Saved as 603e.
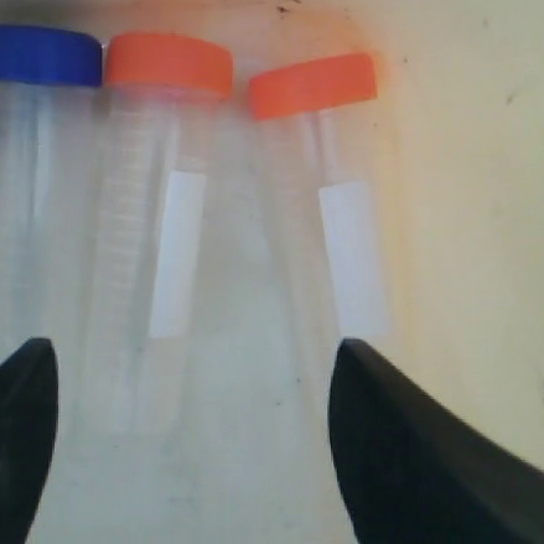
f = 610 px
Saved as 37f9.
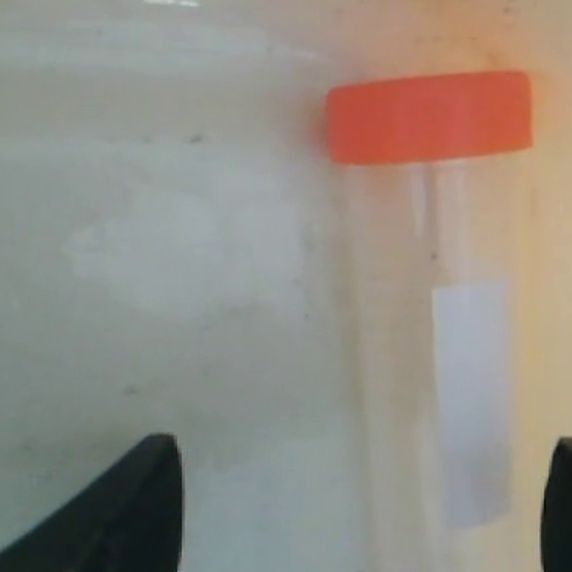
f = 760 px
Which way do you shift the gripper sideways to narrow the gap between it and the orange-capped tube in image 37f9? right
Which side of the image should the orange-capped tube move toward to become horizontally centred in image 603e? right
